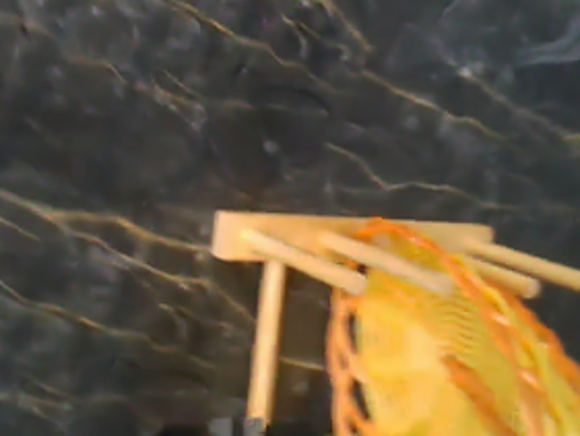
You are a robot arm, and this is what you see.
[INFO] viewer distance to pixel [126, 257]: 440 millimeters
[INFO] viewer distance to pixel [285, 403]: 491 millimeters
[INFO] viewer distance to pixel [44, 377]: 427 millimeters
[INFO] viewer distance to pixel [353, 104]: 493 millimeters
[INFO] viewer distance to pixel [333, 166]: 491 millimeters
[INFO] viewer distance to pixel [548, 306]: 577 millimeters
